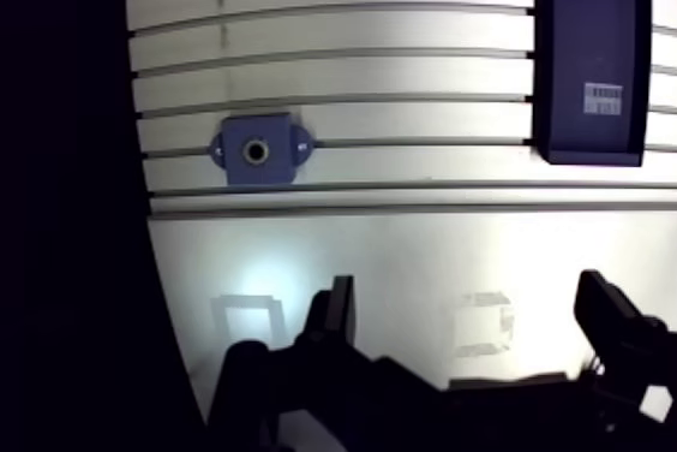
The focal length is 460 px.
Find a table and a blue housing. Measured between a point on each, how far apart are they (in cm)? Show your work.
Table: at (419, 259), depth ≈ 54.6 cm
Blue housing: at (274, 154), depth ≈ 48.2 cm
Difference in the image plane ≈ 19.7 cm
Depth difference = 54.6 − 48.2 = 6.4 cm
Straight-line distance = √(difference in the image plane² + depth difference²) = √(19.7² + 6.4²) = 20.7 cm
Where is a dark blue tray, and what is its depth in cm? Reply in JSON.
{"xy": [592, 47], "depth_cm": 45.4}
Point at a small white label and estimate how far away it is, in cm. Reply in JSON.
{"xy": [603, 97], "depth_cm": 47.6}
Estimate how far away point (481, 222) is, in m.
0.529
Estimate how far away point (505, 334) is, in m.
0.588
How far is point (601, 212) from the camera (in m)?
0.525
